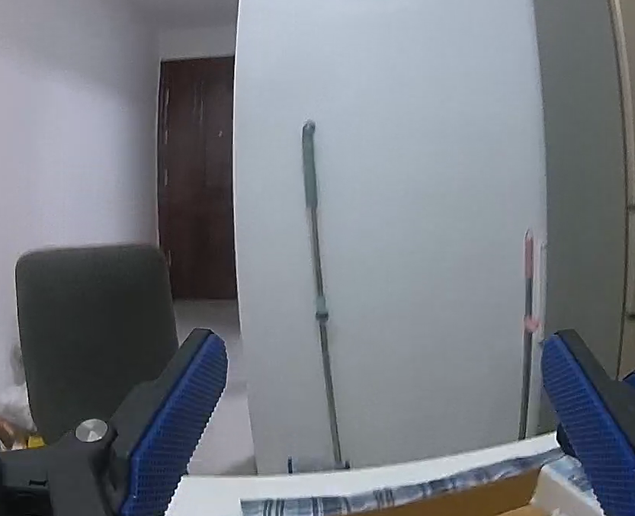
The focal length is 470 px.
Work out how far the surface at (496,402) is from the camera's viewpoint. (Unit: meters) 1.433
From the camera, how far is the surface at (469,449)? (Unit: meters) 1.457
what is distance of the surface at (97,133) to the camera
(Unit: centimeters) 285.6
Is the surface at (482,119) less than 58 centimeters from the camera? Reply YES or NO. NO.
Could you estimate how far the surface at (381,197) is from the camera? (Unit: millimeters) 1353
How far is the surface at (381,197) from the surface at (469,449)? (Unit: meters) 0.908
